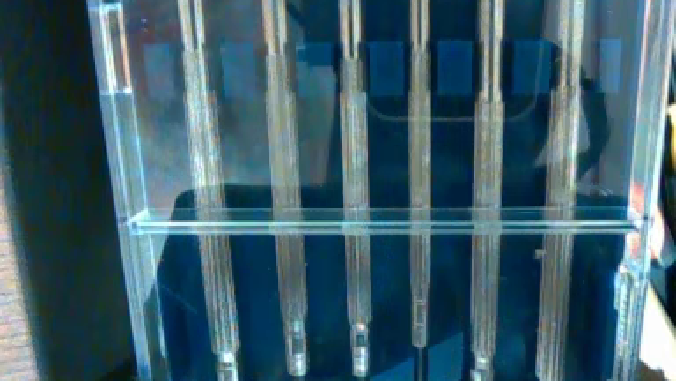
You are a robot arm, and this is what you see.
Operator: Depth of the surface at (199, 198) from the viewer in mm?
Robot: Approx. 85 mm
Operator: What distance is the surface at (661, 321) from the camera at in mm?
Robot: Approx. 167 mm
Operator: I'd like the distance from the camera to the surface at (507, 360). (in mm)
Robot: Approx. 87 mm
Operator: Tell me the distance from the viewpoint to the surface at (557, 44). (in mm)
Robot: Approx. 74 mm
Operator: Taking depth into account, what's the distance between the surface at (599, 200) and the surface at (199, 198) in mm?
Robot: Approx. 57 mm
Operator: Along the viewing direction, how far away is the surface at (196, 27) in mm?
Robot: Approx. 80 mm
